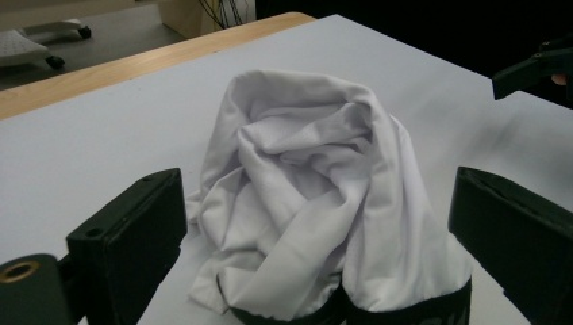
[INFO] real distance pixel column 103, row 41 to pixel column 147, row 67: 1.613m.
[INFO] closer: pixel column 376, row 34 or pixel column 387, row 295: Pixel column 387, row 295.
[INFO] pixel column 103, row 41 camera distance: 1.661m.
